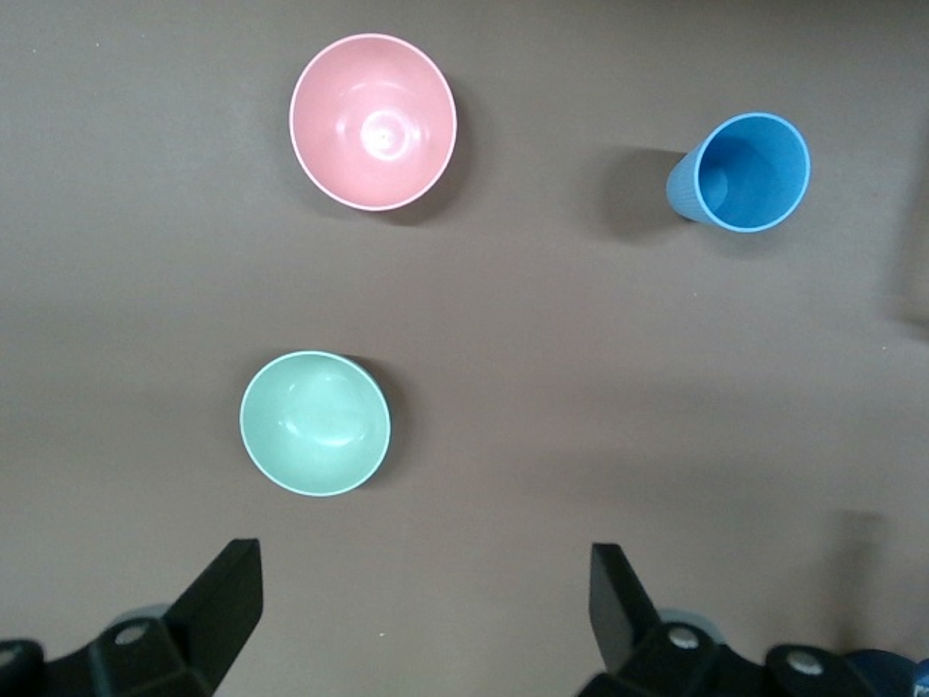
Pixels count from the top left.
Question: The green bowl seen at (314, 417) is how far from the camera (inches)?
Answer: about 21.6 inches

Question: Give your best guess for how wide the green bowl seen at (314, 417) is. (in inches)
Answer: about 5.3 inches

